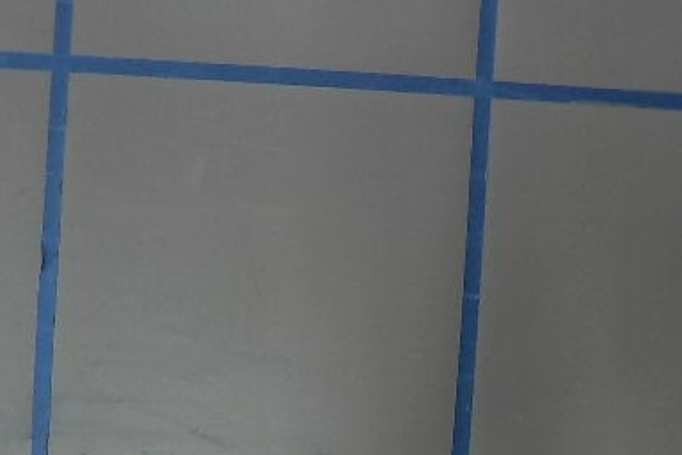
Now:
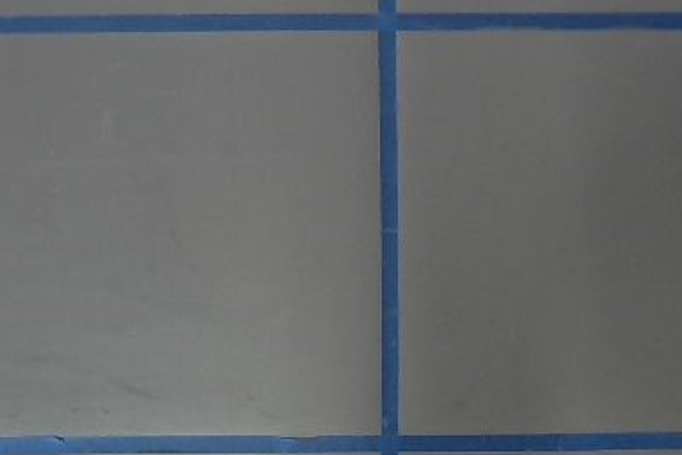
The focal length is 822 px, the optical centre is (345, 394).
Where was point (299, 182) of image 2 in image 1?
[384, 241]
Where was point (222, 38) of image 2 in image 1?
[319, 94]
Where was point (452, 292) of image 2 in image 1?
[529, 361]
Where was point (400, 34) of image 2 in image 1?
[495, 102]
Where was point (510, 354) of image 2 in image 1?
[583, 427]
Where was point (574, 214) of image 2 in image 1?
[656, 292]
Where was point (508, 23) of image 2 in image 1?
[604, 99]
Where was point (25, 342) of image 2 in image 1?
[100, 381]
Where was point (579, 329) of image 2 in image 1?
[654, 407]
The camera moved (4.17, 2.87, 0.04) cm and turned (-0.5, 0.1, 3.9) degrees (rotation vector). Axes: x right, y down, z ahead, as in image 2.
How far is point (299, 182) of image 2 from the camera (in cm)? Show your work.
Match in image 1: (384, 241)
Lens distortion: small
Corrected for the turn = (384, 241) rotated by (0.5, -0.1, -3.9) degrees = (372, 231)
Parallax in x = 372 - 299 = 73 px
Pixels from centre = 372 - 345 = 27 px
Depth = (focal length * move right - pixels from centre * move ahead) / parallax = (822 * 4.17 - 27 * 0.04) / 73 = (3427.74 - 1.08) / 73 = 3426.66 / 73 = 46.9 cm
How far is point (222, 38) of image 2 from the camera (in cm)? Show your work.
Match in image 1: (319, 94)
Lens distortion: small
Corrected for the turn = (319, 94) rotated by (0.5, -0.1, -3.9) degrees = (297, 88)
Parallax in x = 297 - 222 = 75 px
Pixels from centre = 297 - 345 = -48 px
Depth = (focal length * move right - pixels from centre * move ahead) / parallax = (822 * 4.17 - (-48) * 0.04) / 75 = (3427.74 - (-1.92)) / 75 = 3429.66 / 75 = 45.7 cm
